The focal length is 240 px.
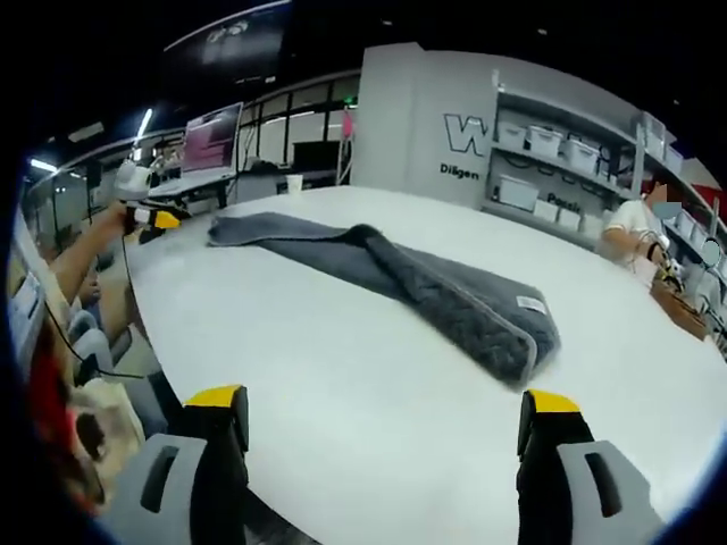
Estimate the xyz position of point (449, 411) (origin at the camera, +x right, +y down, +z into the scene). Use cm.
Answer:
(6.0, 10.7, 17.2)

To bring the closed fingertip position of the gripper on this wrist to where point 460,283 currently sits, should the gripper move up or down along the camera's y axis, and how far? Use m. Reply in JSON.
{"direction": "up", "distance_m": 0.054}

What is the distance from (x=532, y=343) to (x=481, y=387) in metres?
0.073

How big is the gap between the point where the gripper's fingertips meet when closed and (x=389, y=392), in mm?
71

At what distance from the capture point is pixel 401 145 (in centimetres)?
249.7

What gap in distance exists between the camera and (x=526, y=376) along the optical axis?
0.641ft

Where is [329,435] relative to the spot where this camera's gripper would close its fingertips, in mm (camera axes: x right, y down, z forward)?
(-45, 56, 19)

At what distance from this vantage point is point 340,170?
2813 mm

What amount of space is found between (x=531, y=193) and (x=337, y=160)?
2.485 meters

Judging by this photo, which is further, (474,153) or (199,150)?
(474,153)

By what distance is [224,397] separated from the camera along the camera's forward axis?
80mm

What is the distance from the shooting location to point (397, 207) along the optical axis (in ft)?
2.839

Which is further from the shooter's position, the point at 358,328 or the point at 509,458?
the point at 358,328

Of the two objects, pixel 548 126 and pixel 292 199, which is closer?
pixel 292 199

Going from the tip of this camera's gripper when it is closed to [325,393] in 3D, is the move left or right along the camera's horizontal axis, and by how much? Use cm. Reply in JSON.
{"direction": "left", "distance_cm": 5.4}

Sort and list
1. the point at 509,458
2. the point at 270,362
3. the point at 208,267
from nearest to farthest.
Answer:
the point at 509,458
the point at 270,362
the point at 208,267

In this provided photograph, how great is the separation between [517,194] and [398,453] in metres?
2.424

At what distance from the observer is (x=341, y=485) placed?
0.113 meters

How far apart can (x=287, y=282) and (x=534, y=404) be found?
0.323 m

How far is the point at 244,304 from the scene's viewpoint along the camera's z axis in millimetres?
270

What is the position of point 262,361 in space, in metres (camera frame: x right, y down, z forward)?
(-0.107, 0.074, 0.199)

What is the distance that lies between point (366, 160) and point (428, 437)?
306.8cm

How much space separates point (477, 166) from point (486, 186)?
0.274 metres

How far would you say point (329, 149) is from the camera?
3.180m

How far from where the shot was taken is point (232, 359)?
19.3 centimetres

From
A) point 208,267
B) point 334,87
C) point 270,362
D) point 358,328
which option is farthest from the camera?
point 334,87

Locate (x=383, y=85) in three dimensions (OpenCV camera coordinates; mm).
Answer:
(76, -2397, 2204)
